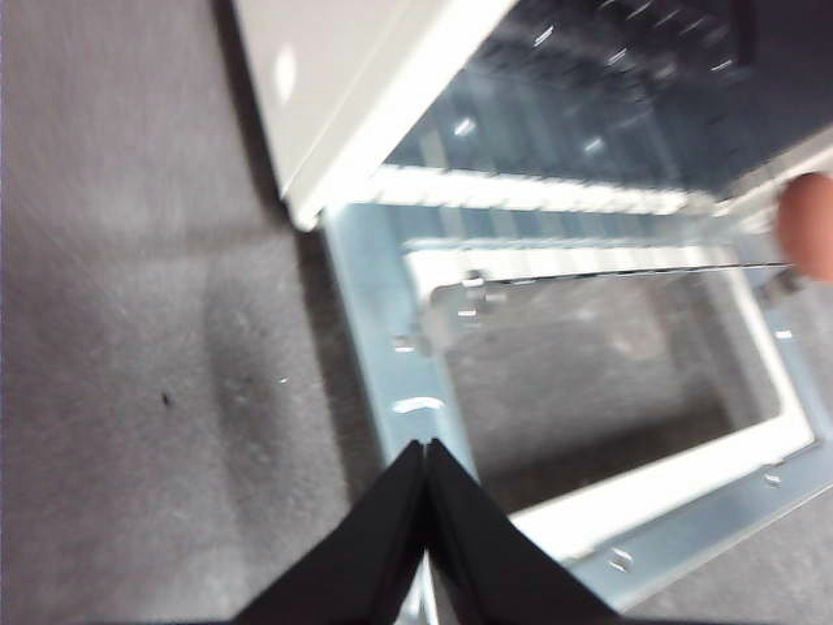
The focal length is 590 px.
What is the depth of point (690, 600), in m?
0.295
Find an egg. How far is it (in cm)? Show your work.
Pixel: (805, 205)
Endpoints: (804, 175), (804, 274)
Size in pixels = 274 − 175 = 99 px
Actual size ≈ 5.1 cm
Depth = focal length × actual size ÷ size in pixels = 590 × 5.1 ÷ 99 = 30.4 cm
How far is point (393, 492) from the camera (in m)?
0.097
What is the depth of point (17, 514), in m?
0.166
